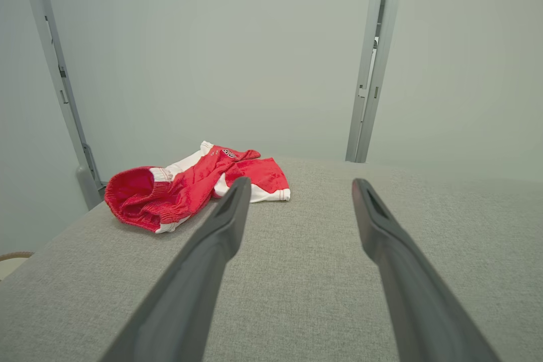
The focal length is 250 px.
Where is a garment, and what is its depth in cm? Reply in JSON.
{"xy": [156, 195], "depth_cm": 32.0}
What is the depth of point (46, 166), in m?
0.62
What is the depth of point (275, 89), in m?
0.81
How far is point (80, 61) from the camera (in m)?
0.80
